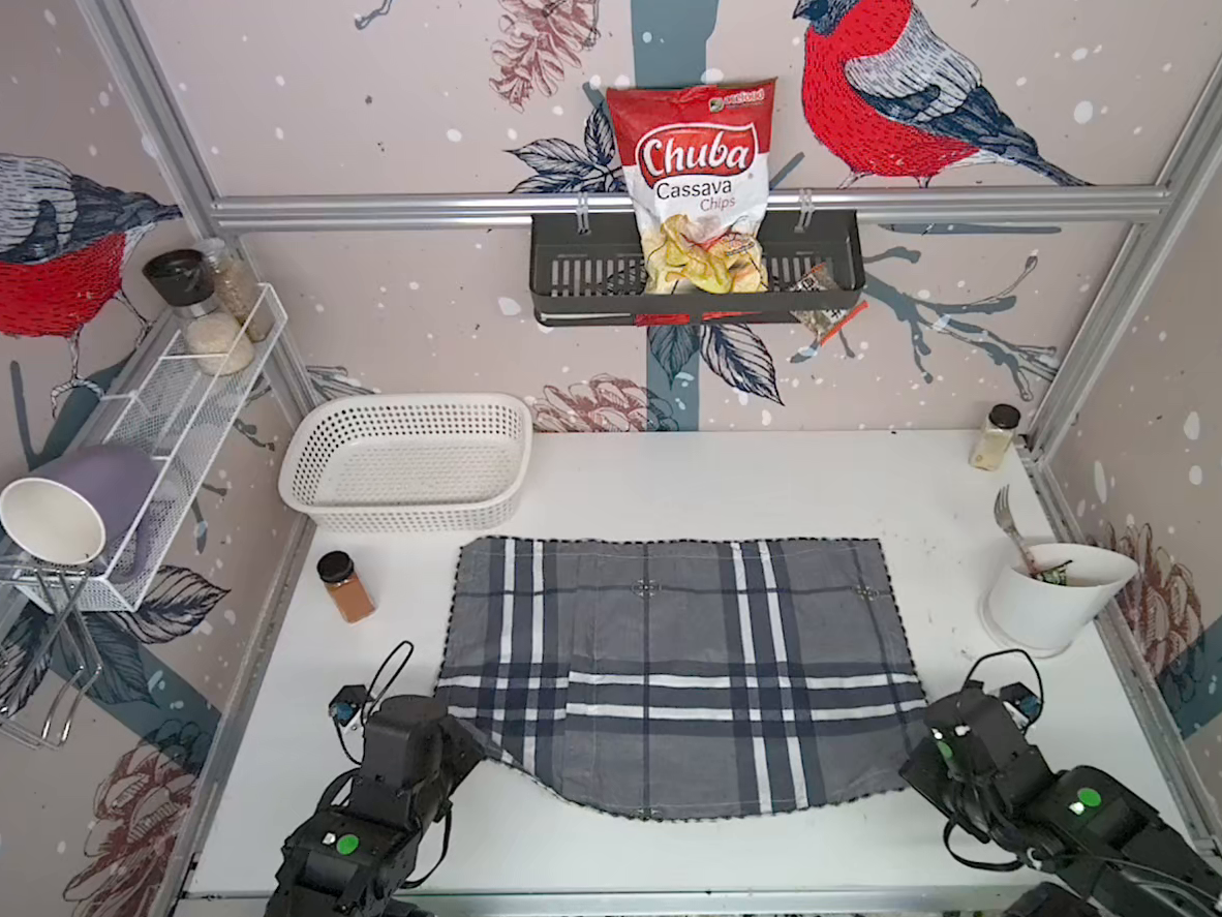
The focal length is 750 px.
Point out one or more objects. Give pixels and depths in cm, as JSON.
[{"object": "white plastic basket", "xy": [358, 462], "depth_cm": 122.1}]
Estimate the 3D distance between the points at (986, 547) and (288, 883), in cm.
94.1
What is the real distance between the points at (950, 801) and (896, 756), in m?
0.202
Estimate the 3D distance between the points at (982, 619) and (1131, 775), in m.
0.238
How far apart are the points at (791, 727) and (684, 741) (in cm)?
13.2
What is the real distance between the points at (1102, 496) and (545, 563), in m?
0.831
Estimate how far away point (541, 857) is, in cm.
84.6
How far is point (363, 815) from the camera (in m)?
0.612
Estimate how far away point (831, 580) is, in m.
1.059
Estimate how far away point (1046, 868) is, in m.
0.557
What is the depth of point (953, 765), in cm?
64.2
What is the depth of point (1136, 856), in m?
0.528
